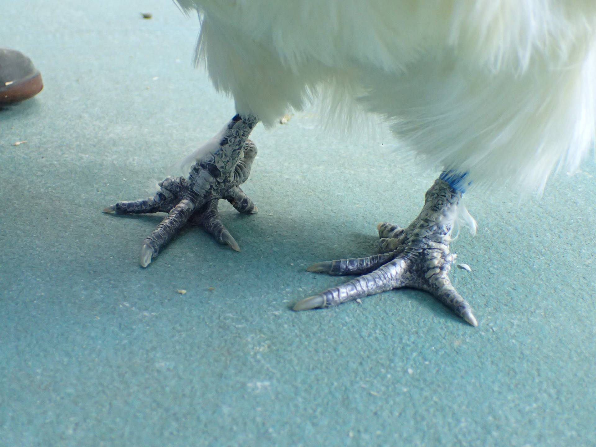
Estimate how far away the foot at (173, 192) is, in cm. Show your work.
Endpoints: (118, 214), (255, 117)
Physical size ~ 8.3 cm
Size in pixels = sqrt((255 - 118)**2 + (214 - 117)**2) = 168 px
Focal length ~ 790 px
Depth = focal length * physical size / size in pixels = 790 * 8.3 / 168 = 39.0 cm
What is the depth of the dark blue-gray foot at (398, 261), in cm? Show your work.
Endpoints: (292, 306), (470, 306)
Physical size ~ 7.4 cm
Size in pixels = 470 - 292 = 178 px
Depth = focal length * physical size / size in pixels = 790 * 7.4 / 178 = 32.8 cm
